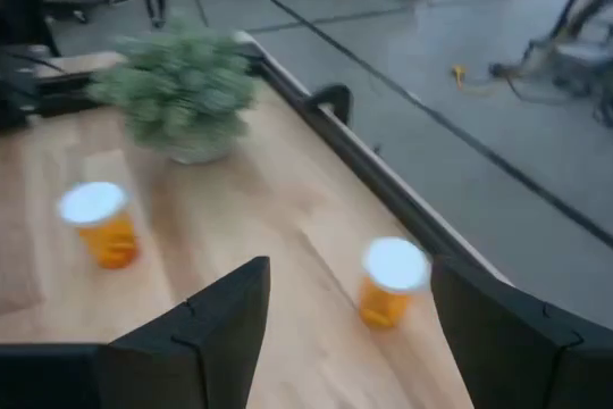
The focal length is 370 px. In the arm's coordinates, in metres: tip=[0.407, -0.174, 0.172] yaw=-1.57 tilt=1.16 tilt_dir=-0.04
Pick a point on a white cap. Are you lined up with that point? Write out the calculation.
White cap: at (395, 260)
Where the gripper would land if lowered straight down: below the picture
Error right in the picture ≈ 0.056 m
Error up in the picture ≈ 0.098 m
Picture right, in the arm's axes = (cos(yaw), sin(yaw)) = (cos(-1.57), sin(-1.57)) = (0.001, -1.000)
Picture up, in the arm's axes = (-sin(yaw), cos(yaw)) = (1.000, 0.001)
Move = error right × picture right + error up × picture up = 0.056 × (0.001, -1.000) + 0.098 × (1.000, 0.001) = (0.098, -0.056) m
Goal = tip + move = (0.407, -0.174) + (0.098, -0.056) = (0.505, -0.230) m
Distance to move = √(0.098² + (-0.056)²) = 0.113 m
Lined up (within 0.02 m)? 0.113 ≥ 0.02, so no
